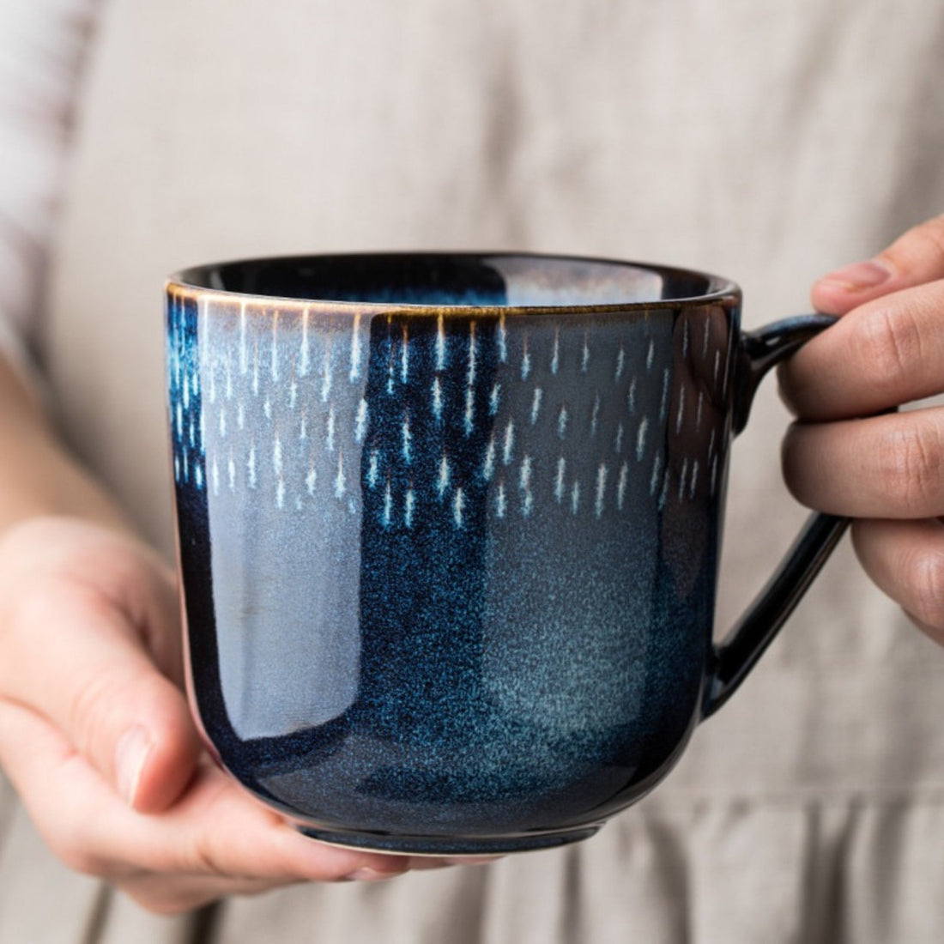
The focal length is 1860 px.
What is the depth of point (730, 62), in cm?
44.6
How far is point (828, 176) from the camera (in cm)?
44.3
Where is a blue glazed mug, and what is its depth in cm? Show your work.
Location: (459, 536)
Opposite edges: (331, 838), (577, 257)
Size in the image = √((577 − 331)² + (838 − 257)²) = 631 px
Real size ≈ 9.9 cm
Distance from the camera = focal length × real size ÷ size in the image = 1860 × 9.9 ÷ 631 = 29.2 cm
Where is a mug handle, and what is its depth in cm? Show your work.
Location: (803, 547)
Opposite edges: (713, 714), (786, 320)
Size in the image = √((786 − 713)² + (714 − 320)²) = 401 px
Real size ≈ 7.1 cm
Distance from the camera = focal length × real size ÷ size in the image = 1860 × 7.1 ÷ 401 = 32.9 cm
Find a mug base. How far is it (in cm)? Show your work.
Location: (446, 842)
Opposite edges: (296, 828), (596, 831)
Size in the image = √((596 − 296)² + (831 − 828)²) = 300 px
Real size ≈ 5.0 cm
Distance from the camera = focal length × real size ÷ size in the image = 1860 × 5.0 ÷ 300 = 31.0 cm
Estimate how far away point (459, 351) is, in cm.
27.5
